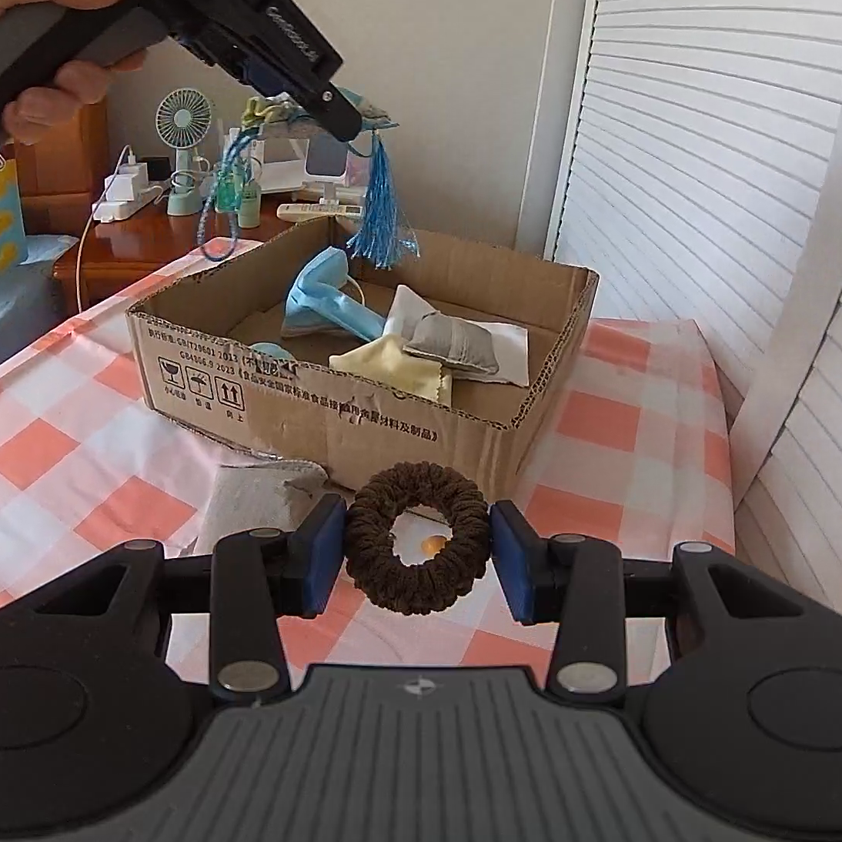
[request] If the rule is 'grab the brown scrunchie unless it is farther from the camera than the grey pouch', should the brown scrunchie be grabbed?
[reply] yes
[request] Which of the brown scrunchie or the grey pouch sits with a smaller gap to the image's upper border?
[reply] the grey pouch
